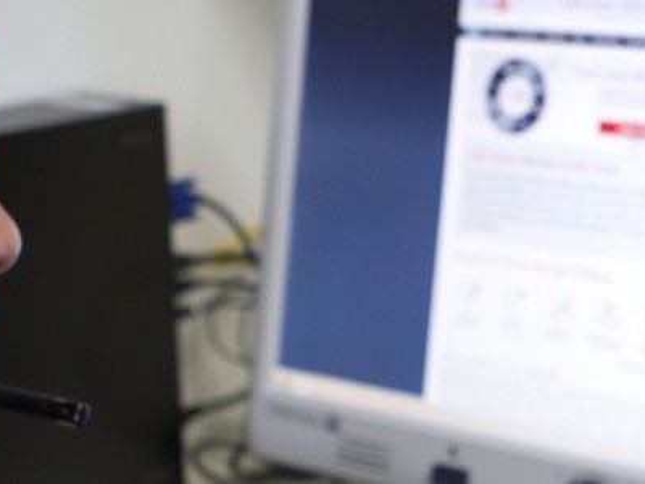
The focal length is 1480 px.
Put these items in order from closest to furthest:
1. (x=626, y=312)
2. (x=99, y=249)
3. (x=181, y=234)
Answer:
(x=626, y=312), (x=99, y=249), (x=181, y=234)

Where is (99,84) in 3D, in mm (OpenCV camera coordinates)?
(-151, -106, 1005)

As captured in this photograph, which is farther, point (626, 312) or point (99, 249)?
point (99, 249)

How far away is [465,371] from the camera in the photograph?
77cm

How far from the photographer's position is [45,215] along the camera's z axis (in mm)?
839

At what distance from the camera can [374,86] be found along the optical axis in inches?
31.2

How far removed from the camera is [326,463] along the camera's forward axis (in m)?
0.83

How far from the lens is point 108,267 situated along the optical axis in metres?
0.89

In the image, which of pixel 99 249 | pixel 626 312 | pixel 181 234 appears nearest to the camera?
pixel 626 312

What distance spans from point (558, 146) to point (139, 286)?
302 millimetres

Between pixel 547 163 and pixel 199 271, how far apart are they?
1.34ft

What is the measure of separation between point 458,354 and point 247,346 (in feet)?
1.11

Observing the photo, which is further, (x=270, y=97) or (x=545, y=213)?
(x=270, y=97)

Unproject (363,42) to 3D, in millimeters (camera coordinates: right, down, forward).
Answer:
(22, -107, 796)

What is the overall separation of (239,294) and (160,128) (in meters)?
0.20

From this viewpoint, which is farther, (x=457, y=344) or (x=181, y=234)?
(x=181, y=234)

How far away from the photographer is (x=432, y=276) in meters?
0.78

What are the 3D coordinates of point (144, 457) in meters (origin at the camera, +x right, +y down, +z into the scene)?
(-0.11, 0.14, 0.94)

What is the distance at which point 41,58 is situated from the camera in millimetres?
953

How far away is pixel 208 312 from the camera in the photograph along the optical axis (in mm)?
1067

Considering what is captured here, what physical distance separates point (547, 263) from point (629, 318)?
0.17 ft

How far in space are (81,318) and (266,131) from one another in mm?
311

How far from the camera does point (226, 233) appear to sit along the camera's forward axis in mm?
1113
